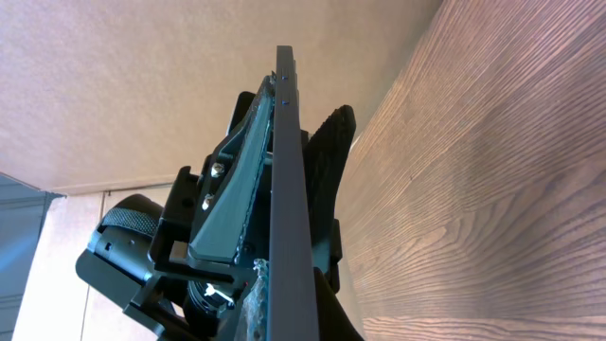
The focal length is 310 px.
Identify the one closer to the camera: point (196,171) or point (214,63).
Point (214,63)
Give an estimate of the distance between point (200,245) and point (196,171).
0.71 metres
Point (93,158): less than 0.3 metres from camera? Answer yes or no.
No
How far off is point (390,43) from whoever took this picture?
0.46 metres
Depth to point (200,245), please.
0.13 metres
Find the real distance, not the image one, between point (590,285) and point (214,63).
0.49 metres
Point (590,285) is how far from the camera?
0.26 metres
